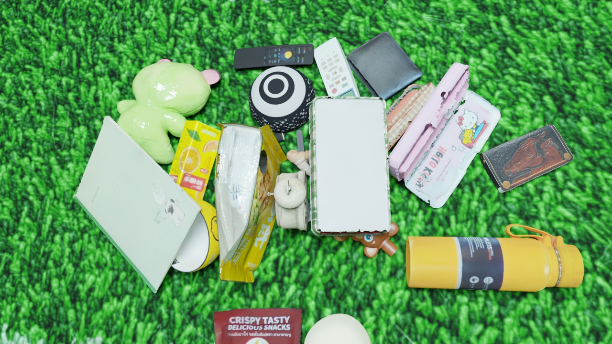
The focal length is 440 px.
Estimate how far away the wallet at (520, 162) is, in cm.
69.8
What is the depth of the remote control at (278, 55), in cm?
80.2
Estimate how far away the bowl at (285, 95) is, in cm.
76.3
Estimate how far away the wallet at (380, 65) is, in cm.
77.2
